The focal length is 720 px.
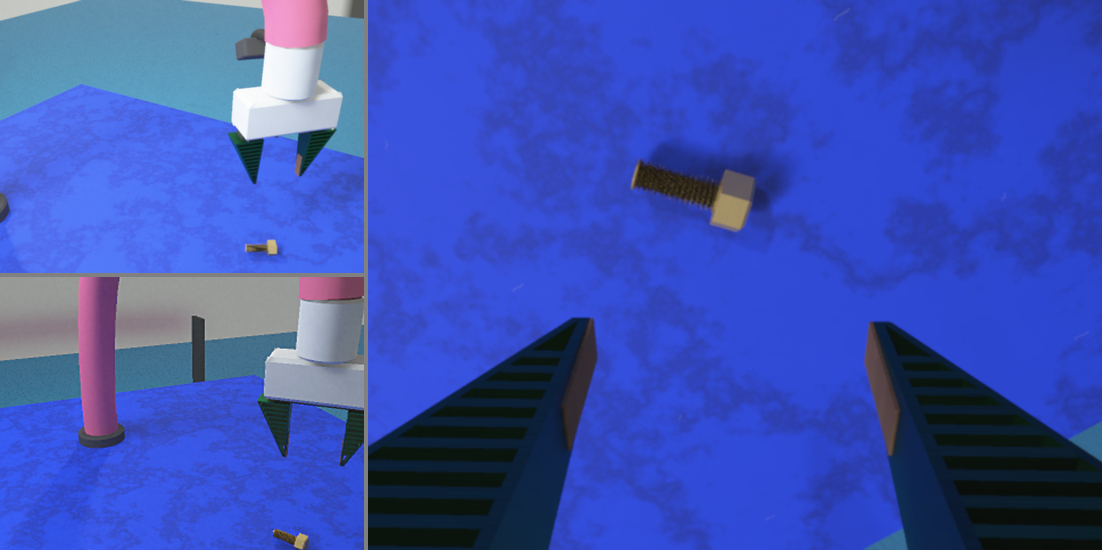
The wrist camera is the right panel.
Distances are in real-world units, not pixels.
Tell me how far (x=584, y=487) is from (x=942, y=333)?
175mm

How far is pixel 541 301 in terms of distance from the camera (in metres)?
0.29

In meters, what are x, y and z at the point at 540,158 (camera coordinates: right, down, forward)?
(-0.070, -0.042, 0.259)

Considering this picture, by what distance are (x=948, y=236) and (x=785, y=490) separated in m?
0.14

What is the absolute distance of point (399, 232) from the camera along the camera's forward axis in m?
0.27

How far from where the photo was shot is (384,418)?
0.32 meters

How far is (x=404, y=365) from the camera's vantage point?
303mm

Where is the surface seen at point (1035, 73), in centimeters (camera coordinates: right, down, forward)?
(10.0, -6.7, 24.1)

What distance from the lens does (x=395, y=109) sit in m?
0.25

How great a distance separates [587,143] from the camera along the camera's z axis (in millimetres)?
256

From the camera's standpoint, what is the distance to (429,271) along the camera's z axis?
0.28m

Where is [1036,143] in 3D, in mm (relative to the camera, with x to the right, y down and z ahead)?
(105, -46, 252)

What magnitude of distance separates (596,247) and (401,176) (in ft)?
0.25

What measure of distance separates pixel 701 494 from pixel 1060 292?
0.18 meters

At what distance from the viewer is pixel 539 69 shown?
24.5cm

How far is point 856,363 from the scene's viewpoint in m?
0.30
